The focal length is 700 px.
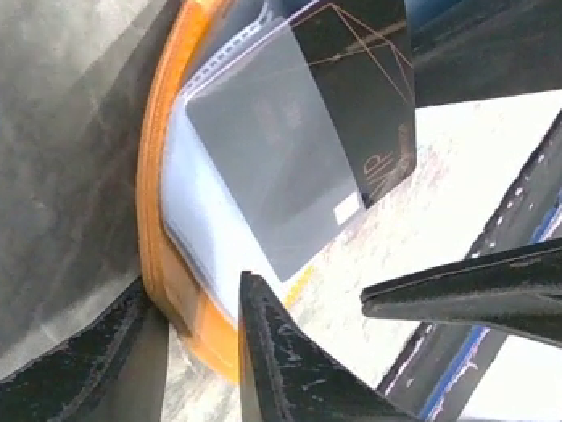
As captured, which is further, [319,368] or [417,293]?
[417,293]

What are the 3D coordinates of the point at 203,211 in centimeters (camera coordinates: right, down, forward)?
(-1.7, 0.0, 14.9)

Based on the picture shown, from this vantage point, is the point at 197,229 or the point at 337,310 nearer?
the point at 197,229

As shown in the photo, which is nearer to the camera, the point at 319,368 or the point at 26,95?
the point at 319,368

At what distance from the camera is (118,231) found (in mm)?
150

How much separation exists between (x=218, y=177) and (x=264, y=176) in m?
0.013

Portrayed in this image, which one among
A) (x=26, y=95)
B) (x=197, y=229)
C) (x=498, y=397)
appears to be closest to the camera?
(x=26, y=95)

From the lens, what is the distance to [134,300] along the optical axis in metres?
0.118

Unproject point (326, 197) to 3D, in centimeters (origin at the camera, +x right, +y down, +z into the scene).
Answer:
(1.1, -0.3, 17.3)

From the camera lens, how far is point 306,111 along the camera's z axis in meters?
0.152

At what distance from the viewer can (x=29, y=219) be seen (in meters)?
0.130

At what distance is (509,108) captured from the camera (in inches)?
11.94

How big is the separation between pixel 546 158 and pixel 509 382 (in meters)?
0.188

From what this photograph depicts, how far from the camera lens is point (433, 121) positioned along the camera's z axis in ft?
0.826

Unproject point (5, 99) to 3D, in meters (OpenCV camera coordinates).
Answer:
(-0.048, -0.019, 0.116)

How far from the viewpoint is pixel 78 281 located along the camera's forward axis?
14.6cm

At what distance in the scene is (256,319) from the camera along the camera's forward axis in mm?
110

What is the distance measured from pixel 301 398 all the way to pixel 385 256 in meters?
0.186

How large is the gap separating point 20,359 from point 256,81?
0.075m

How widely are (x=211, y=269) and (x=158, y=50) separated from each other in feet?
0.163

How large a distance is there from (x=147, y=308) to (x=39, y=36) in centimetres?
5.1

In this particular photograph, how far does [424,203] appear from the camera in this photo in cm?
27.2

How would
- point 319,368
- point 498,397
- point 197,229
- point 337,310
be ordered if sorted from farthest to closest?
point 498,397
point 337,310
point 197,229
point 319,368
